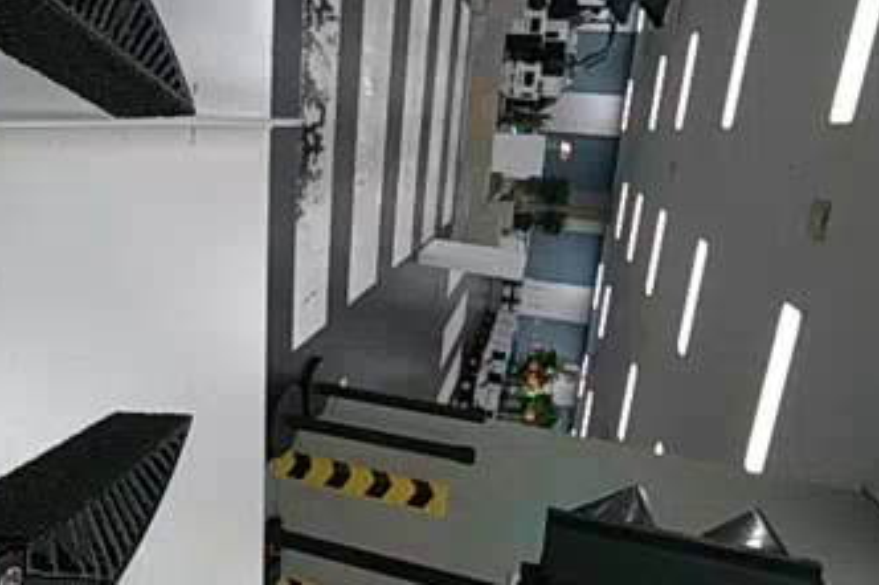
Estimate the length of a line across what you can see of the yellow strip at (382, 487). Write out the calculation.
Real size ~ 78.2 cm
Edges: (275, 465), (446, 501)
Size in pixels = sqrt((446 - 275)**2 + (501 - 465)**2) = 175 px
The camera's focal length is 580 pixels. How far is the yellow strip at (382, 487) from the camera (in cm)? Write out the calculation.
Distance from the camera = focal length * real size / size in pixels = 580 * 78.2 / 175 = 259.2 cm
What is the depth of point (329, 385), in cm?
296.4
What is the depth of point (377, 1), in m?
3.102
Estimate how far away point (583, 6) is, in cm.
1000.3
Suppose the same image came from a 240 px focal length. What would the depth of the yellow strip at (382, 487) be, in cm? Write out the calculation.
Distance from the camera = focal length * real size / size in pixels = 240 * 78.2 / 175 = 107.2 cm
